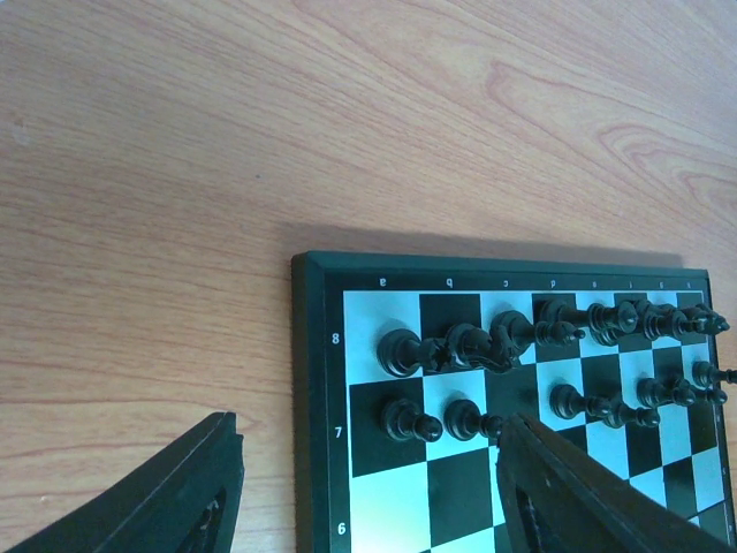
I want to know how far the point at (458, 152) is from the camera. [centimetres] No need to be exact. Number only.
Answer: 22
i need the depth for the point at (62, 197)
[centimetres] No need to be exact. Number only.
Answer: 13
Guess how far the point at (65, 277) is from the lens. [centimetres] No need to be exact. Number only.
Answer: 13
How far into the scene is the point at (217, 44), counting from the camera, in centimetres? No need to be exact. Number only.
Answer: 16
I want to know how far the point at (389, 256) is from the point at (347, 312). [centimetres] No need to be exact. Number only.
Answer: 3
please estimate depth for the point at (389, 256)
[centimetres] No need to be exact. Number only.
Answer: 17
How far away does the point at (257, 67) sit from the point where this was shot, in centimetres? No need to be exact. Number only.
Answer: 17
